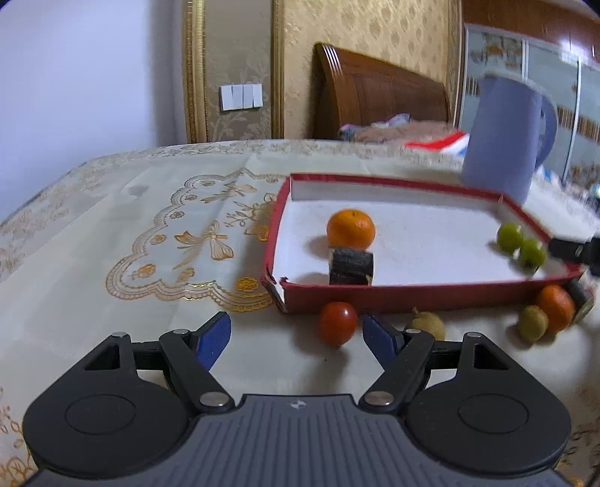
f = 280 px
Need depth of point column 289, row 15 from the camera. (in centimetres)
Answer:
The depth is 86.3 cm.
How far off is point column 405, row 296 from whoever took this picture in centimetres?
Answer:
About 17.5 cm from the camera.
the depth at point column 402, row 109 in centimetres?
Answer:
Roughly 153.0 cm from the viewpoint.
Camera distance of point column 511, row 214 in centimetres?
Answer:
Roughly 30.8 cm from the viewpoint.
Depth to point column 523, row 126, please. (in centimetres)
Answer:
Maybe 32.9 cm.
